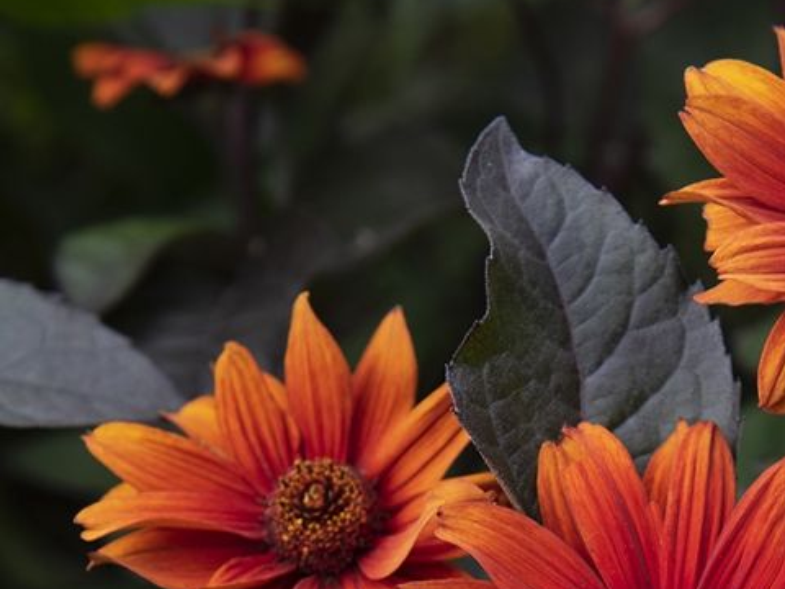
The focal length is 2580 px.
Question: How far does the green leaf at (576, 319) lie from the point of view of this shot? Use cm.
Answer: Around 34.9 centimetres.

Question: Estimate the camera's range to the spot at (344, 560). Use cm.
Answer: Around 34.8 centimetres.

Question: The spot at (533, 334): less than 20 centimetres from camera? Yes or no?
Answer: No.

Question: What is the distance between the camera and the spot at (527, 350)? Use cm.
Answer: Around 34.4 centimetres.

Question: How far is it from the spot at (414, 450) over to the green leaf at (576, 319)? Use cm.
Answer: Around 2.9 centimetres.

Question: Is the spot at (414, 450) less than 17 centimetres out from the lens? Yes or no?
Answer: No.

